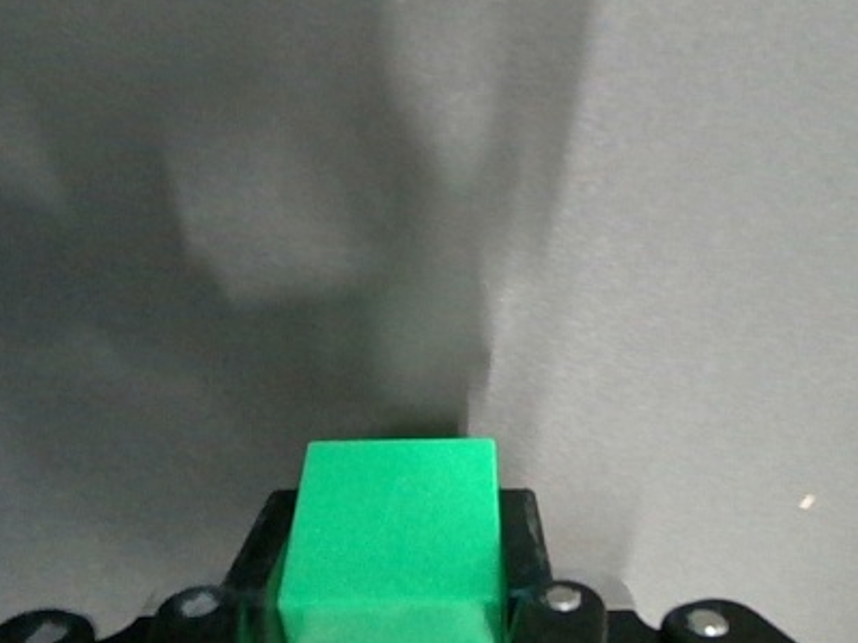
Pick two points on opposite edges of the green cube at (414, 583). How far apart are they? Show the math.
Physical span ≈ 3.4 cm
Edges: (278, 583), (504, 583)
Span in pixels = 504 − 278 = 226 px
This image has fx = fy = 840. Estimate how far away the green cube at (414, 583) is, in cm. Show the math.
Depth = focal length × physical span ÷ span in pixels = 840 × 3.4 ÷ 226 = 12.6 cm
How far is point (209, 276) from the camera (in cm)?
15.5
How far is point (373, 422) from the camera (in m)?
0.178
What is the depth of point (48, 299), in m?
0.153
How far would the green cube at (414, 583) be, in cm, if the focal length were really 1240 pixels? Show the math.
Depth = focal length × physical span ÷ span in pixels = 1240 × 3.4 ÷ 226 = 18.7 cm
